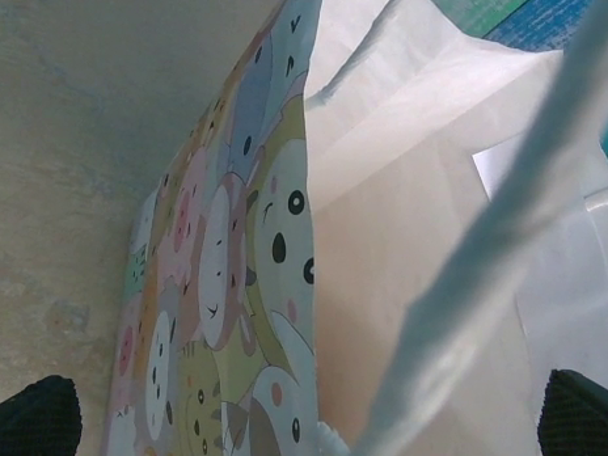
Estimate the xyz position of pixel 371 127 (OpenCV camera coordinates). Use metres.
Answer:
(0.030, -0.045, 0.228)

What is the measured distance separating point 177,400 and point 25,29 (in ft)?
1.06

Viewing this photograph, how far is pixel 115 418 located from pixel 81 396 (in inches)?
1.74

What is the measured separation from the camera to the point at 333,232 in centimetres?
32.2

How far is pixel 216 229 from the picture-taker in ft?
0.55

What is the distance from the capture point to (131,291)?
1.034ft

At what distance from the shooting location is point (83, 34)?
39.3 cm

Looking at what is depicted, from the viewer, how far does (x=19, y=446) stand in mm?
78

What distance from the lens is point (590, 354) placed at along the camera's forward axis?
7.27 inches

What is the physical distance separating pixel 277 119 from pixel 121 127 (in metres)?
0.28

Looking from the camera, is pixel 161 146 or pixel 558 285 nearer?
pixel 558 285

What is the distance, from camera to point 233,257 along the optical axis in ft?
0.49

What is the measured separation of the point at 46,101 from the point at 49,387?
1.082 feet

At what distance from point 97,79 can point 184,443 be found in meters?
0.31

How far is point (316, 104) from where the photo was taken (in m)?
0.20

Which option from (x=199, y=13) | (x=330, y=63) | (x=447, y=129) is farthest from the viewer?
(x=199, y=13)

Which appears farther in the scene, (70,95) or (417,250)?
(70,95)

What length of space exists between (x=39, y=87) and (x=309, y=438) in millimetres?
352

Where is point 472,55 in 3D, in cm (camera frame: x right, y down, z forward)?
(6.0, -6.2, 18.1)

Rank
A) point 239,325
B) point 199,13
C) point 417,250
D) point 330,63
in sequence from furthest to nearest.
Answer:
1. point 199,13
2. point 417,250
3. point 330,63
4. point 239,325

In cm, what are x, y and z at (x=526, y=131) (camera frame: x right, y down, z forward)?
(9.1, -3.9, 20.8)

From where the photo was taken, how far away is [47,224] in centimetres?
33.7

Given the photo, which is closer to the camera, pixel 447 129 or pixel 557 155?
pixel 557 155
